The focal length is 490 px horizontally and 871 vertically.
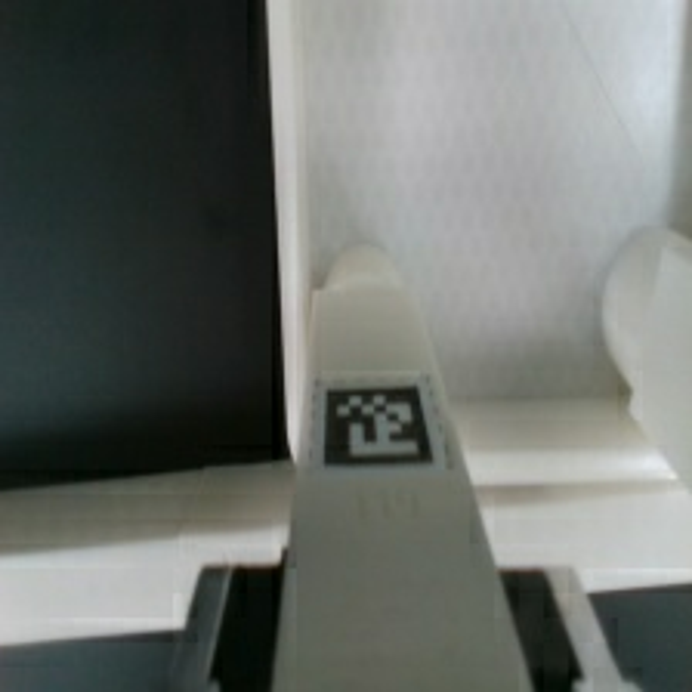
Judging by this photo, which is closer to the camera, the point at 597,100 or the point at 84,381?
the point at 597,100

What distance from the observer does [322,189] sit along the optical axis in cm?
17.5

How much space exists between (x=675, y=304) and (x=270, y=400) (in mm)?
137

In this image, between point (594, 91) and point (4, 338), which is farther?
point (4, 338)

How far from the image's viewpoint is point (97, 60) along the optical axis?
170mm

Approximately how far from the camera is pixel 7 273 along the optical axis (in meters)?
0.184

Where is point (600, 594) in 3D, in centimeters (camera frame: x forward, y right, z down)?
(20.3, 10.3, 5.9)

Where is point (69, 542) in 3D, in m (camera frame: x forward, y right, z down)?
(0.174, -0.100, 0.040)

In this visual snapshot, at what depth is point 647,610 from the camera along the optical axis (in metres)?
0.203

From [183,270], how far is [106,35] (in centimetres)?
5.1

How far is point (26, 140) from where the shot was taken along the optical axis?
17.6cm

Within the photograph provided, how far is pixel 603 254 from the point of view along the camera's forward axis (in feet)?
0.580

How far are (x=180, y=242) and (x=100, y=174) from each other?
1.22 inches

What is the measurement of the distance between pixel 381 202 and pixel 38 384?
139 millimetres

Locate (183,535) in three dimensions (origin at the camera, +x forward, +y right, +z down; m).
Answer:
(0.160, -0.055, 0.036)

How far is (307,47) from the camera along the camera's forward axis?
0.547ft

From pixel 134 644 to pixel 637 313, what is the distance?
0.209m

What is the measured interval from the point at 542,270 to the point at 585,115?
0.033 metres

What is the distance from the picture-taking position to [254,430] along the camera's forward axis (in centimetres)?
19.3

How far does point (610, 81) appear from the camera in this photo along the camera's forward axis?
0.546 feet
